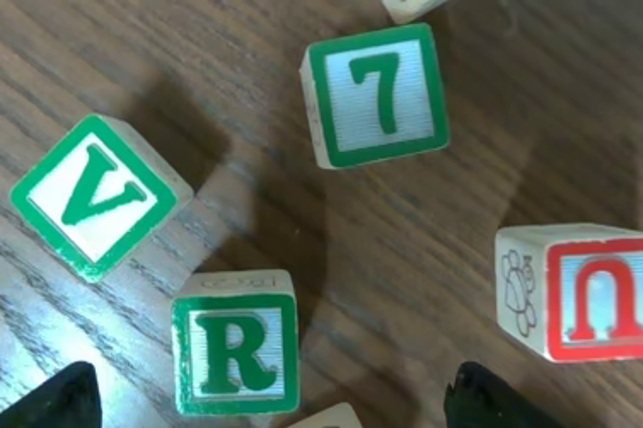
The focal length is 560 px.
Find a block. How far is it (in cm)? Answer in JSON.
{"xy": [101, 193], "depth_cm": 13.1}
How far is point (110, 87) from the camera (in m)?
0.160
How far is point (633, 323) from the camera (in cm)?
13.4
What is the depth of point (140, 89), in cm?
16.0
